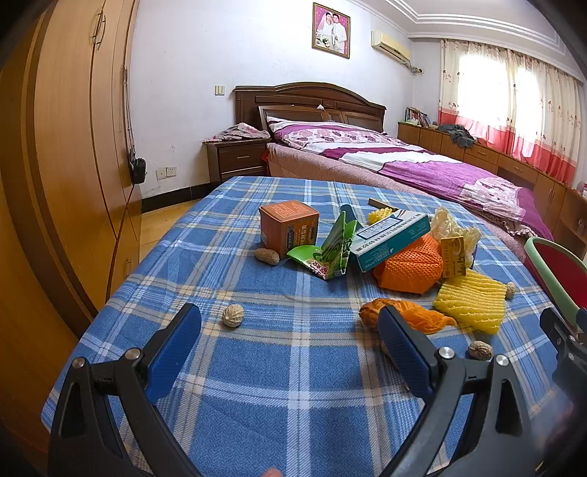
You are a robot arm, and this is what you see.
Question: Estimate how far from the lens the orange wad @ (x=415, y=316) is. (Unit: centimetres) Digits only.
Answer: 14

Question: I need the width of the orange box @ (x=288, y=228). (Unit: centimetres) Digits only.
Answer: 6

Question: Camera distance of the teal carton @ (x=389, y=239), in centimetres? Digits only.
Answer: 19

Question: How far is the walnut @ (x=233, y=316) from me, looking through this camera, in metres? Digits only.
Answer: 0.16

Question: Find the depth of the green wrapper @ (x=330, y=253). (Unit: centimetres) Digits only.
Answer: 22

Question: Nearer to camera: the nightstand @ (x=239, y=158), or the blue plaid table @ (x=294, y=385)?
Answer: blue plaid table

